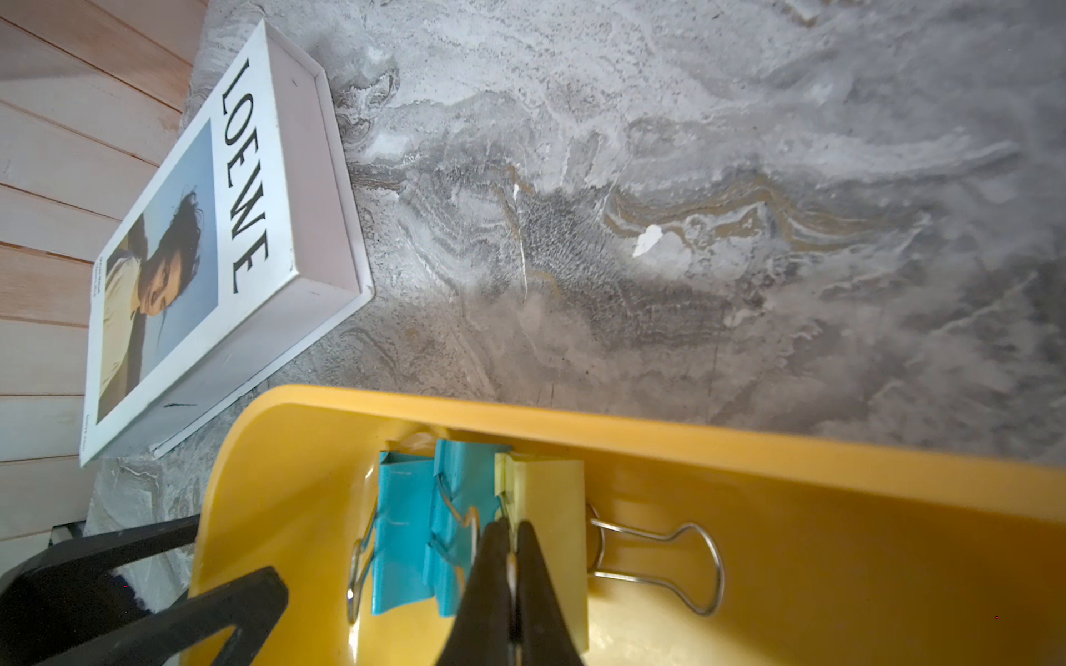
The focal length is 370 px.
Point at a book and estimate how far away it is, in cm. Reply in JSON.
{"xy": [231, 269], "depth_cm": 19.7}
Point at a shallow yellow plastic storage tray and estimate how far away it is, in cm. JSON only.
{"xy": [894, 556], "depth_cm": 9.2}
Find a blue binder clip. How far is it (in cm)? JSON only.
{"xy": [464, 503], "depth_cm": 12.6}
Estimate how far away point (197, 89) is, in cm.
37.1
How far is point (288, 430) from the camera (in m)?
0.140
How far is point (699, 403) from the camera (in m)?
0.120
